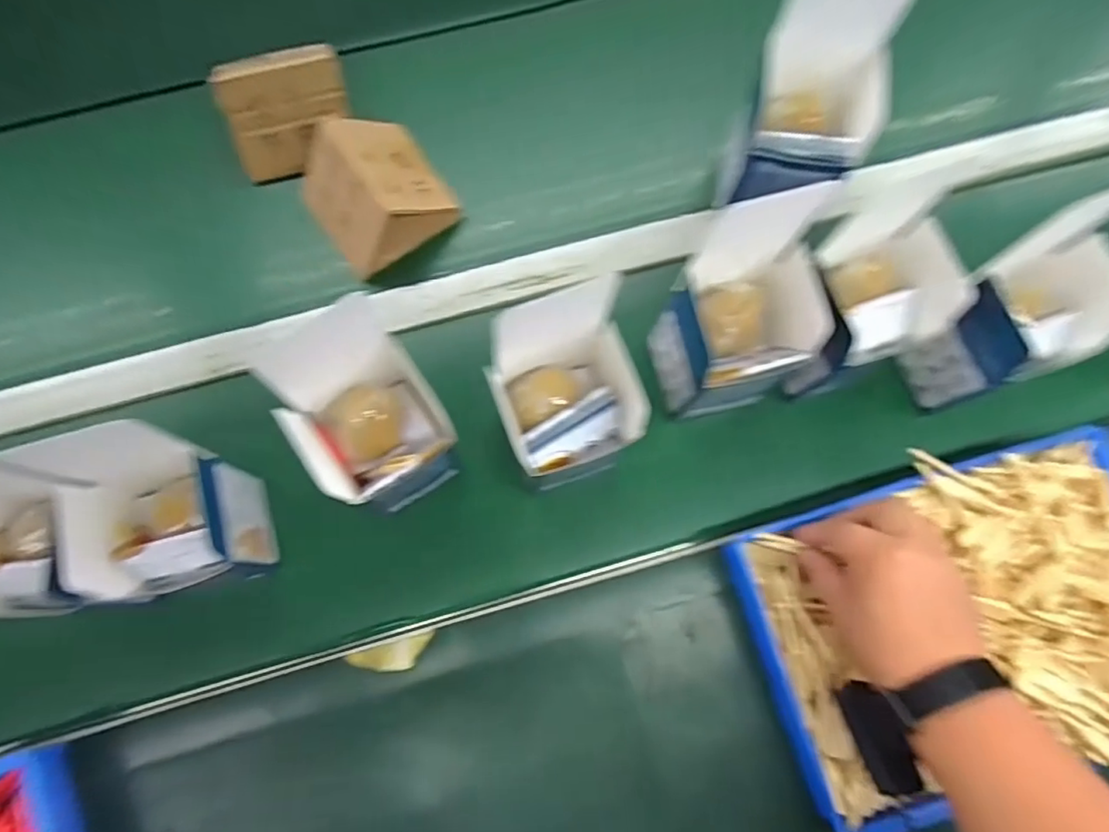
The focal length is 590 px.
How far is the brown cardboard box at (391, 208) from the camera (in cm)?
51.5
